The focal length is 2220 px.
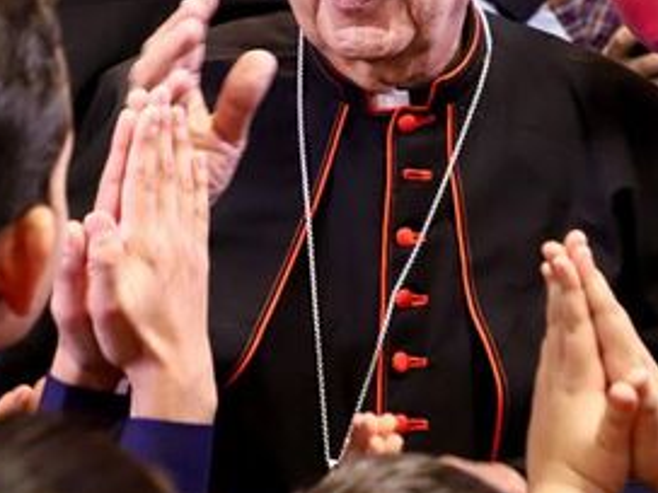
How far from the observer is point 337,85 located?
2.16m

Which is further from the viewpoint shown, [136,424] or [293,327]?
[293,327]

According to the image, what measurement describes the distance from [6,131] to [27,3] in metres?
0.09

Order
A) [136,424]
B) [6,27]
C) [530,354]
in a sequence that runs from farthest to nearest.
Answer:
1. [530,354]
2. [136,424]
3. [6,27]

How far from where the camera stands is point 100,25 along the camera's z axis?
2256 mm

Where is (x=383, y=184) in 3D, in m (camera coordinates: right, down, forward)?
(0.05, -0.06, 2.15)

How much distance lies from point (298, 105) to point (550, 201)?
265 millimetres

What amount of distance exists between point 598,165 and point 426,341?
0.83 ft

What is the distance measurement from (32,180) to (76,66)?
982 millimetres

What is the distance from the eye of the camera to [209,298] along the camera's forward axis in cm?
204

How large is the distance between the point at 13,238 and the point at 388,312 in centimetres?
83

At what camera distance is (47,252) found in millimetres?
1292

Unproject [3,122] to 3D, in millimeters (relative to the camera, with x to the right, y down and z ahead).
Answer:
(-181, -69, 1231)

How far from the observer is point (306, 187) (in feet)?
6.97

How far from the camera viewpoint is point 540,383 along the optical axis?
1.70 m

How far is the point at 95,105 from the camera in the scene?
85.4 inches

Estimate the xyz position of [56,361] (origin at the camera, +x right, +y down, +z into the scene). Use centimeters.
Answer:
(-21, 9, 174)

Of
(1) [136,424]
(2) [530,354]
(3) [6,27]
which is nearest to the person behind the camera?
(3) [6,27]

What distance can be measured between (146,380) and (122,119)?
0.70ft

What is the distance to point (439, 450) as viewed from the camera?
202 cm

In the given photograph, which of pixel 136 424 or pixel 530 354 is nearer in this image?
pixel 136 424

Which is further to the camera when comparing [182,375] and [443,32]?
[443,32]

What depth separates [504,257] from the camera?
2.09m
